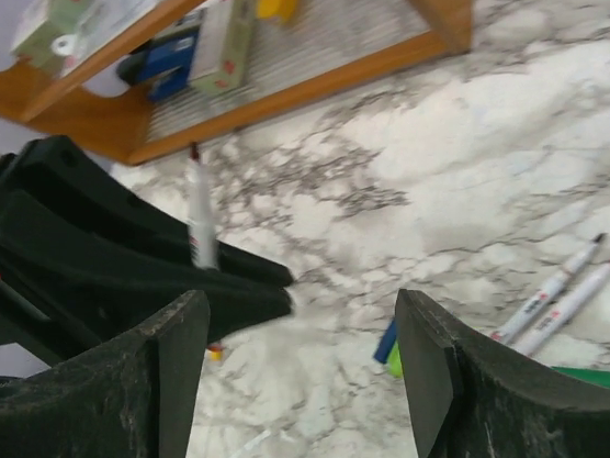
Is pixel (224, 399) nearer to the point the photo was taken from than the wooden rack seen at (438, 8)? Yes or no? No.
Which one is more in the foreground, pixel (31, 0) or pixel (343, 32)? pixel (343, 32)
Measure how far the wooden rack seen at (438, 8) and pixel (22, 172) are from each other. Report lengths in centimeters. 26.9
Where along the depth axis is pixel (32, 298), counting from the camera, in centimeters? 18.4
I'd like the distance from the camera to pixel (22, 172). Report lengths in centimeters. 19.2
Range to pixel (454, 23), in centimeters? 33.8
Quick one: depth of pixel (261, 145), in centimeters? 50.3
